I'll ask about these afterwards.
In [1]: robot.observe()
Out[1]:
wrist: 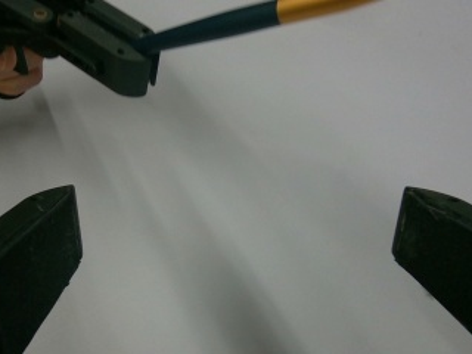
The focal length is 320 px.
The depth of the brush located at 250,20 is 4.0 inches.
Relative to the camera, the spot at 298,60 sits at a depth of 9.7 inches.
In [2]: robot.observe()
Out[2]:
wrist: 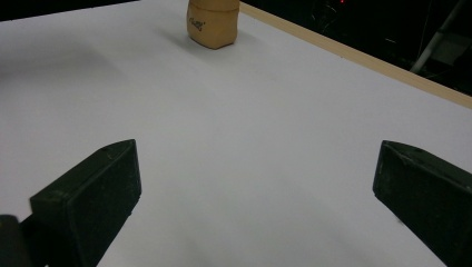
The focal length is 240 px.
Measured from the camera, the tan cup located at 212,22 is 13.7 inches away.
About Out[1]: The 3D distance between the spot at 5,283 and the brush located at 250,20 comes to 3.7 inches.
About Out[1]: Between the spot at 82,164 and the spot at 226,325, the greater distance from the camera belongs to the spot at 82,164.
